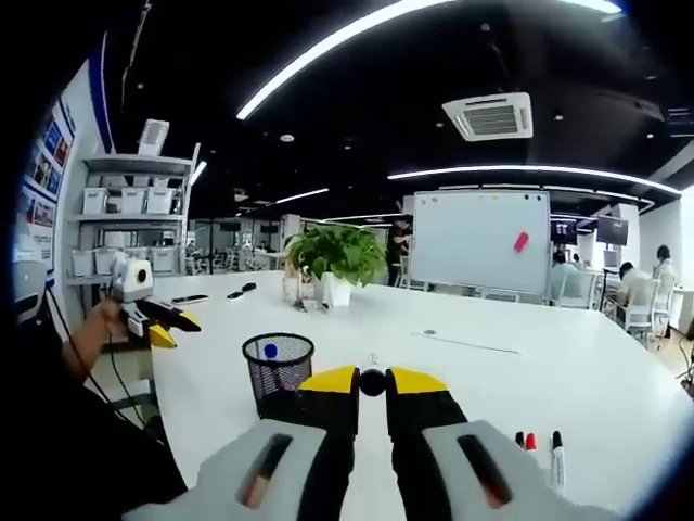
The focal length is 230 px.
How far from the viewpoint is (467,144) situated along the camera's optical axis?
9.354 feet

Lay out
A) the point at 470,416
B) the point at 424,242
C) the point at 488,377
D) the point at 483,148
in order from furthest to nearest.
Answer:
the point at 483,148, the point at 424,242, the point at 488,377, the point at 470,416

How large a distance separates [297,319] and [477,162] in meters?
3.937

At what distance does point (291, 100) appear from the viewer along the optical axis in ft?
7.075

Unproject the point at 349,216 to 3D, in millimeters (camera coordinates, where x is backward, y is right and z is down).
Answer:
(-5505, -339, -1188)

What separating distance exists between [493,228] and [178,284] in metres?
1.888

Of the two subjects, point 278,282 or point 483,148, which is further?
point 483,148

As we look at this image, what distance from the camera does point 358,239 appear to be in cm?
85.0

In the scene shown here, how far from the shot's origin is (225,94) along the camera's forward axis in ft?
6.060

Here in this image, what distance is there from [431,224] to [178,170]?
9.046 feet

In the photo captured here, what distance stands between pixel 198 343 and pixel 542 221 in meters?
1.565

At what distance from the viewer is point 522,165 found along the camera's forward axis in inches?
115.95

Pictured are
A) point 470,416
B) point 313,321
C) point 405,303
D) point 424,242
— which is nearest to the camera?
point 470,416

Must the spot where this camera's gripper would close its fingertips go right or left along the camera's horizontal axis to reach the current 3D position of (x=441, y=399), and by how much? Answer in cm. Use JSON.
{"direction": "right", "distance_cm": 1.8}

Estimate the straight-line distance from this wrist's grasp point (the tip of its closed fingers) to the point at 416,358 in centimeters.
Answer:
35.4

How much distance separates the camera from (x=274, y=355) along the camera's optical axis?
21.1 cm

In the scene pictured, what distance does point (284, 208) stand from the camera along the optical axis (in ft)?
18.761

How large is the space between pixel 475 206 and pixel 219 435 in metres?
1.483

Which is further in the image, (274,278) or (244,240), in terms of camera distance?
(244,240)

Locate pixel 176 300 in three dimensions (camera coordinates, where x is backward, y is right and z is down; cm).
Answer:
(-67.9, -75.0, 14.0)

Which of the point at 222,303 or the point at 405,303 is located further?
the point at 405,303

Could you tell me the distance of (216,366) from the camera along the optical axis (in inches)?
13.06

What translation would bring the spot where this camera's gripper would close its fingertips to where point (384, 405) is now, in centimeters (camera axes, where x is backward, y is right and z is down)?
(-15.6, 1.8, 14.6)

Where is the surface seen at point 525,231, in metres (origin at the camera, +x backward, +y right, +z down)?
(-1.060, 0.923, -0.191)

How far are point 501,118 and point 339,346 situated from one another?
271.1cm

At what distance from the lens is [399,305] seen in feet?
2.917

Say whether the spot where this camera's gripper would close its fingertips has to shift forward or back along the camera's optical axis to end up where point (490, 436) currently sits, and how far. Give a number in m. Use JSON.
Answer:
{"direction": "back", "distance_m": 0.085}
